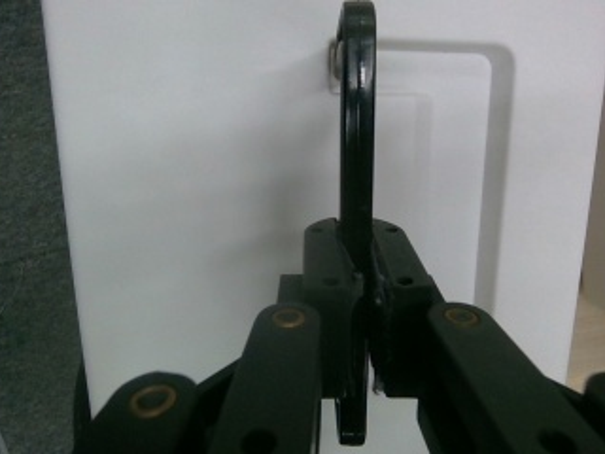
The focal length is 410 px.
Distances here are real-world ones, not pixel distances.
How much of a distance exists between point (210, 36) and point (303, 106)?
46mm

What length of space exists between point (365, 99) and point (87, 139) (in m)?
0.13

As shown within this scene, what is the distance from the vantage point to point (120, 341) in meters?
0.19

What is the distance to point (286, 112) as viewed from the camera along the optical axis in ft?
0.57

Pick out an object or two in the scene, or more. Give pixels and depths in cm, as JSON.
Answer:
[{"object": "white lid", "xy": [197, 190], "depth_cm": 17.7}]

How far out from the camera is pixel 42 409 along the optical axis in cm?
92.8

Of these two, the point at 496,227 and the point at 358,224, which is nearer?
the point at 358,224

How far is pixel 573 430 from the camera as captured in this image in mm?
49

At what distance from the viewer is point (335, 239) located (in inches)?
3.96

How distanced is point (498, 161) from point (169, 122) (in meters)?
0.15

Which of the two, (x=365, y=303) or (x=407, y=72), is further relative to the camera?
(x=407, y=72)

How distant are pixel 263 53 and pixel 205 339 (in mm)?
129

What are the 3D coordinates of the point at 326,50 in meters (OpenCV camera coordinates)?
(0.010, -0.073, 0.170)

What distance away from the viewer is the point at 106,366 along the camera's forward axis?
0.19m

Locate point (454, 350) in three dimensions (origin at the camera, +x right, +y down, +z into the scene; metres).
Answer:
(0.024, 0.020, 0.064)

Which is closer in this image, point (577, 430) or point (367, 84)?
point (577, 430)

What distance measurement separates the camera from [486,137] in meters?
0.19

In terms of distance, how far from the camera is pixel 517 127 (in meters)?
0.19
